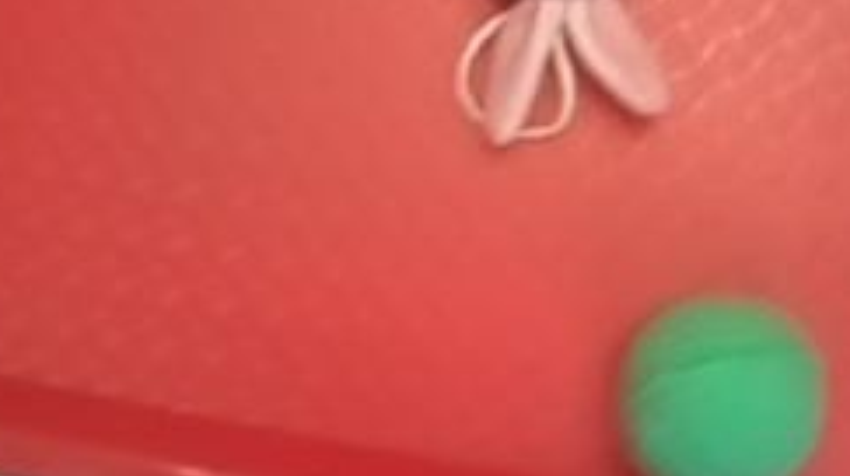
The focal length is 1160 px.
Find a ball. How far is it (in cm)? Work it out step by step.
Pixel: (725, 393)
Opposite edges: (624, 402), (823, 402)
Apparent size = 823 - 624 = 199 px
Real size ≈ 3.9 cm
Distance from the camera = focal length * real size / apparent size = 1160 * 3.9 / 199 = 22.7 cm
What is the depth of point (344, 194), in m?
0.26
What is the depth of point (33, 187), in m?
0.26
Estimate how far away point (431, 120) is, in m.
0.26
